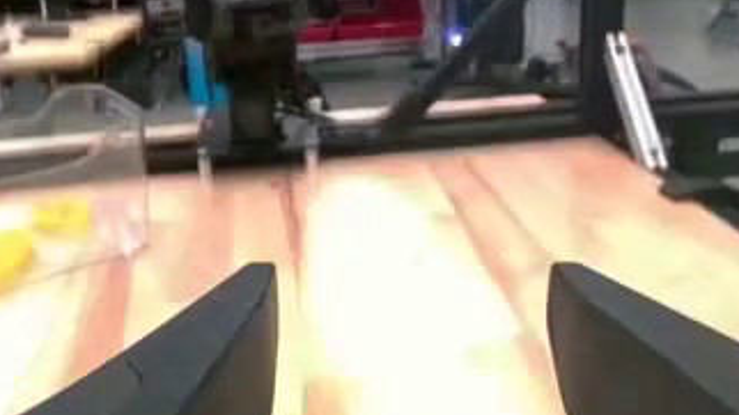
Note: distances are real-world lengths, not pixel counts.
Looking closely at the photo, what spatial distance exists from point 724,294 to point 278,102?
45.6 cm

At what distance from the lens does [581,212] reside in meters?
0.618

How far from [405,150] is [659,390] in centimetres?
70.8

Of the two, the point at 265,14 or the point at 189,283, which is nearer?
the point at 189,283

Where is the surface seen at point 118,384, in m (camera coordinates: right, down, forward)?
(-0.023, 0.016, 0.069)

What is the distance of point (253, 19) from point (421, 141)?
25.7cm

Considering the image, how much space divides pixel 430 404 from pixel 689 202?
13.52 inches

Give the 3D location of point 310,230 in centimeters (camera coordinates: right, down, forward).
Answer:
(-4.8, 1.8, 60.8)

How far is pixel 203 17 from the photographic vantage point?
552 millimetres

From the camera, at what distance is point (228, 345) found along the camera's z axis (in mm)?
78

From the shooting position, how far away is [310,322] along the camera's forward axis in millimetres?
475

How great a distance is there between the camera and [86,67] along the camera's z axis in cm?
198.5

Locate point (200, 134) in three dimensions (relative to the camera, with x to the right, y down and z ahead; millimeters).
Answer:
(-179, -78, 780)

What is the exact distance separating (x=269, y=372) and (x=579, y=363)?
3.9 cm

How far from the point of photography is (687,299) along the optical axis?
0.482 meters

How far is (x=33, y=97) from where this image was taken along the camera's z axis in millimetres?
2082

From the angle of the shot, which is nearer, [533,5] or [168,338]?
[168,338]

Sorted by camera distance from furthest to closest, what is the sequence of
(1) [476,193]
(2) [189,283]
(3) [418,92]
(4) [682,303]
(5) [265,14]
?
(3) [418,92], (1) [476,193], (5) [265,14], (2) [189,283], (4) [682,303]

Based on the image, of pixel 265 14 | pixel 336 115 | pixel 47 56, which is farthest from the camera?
pixel 47 56

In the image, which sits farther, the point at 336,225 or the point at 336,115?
the point at 336,115

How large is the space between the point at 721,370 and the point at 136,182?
0.566 m

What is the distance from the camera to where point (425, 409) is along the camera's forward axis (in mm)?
393

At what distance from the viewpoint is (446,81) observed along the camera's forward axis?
2.497 ft
